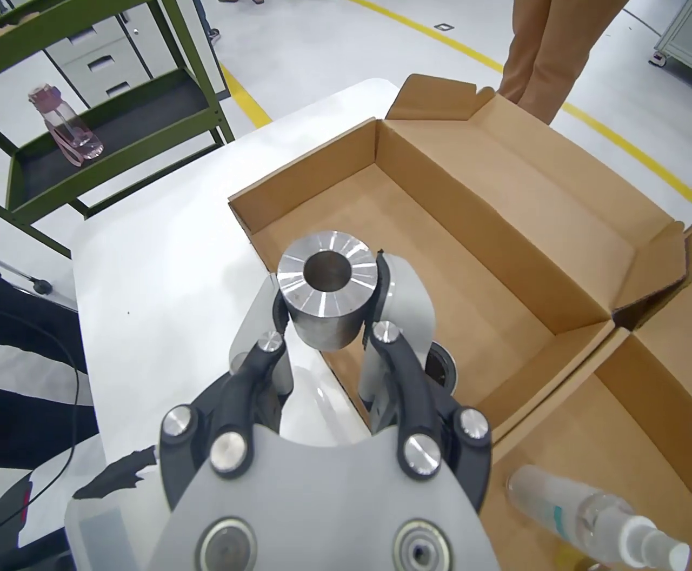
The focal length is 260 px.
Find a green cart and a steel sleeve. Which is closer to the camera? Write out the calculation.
Green cart: pixel (108, 124), depth: about 80.7 cm
Steel sleeve: pixel (324, 319), depth: about 9.9 cm
Depths: 9.9 < 80.7
Closer: steel sleeve
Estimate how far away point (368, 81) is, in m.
0.45
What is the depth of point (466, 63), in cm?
153.9
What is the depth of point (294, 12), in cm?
209.9
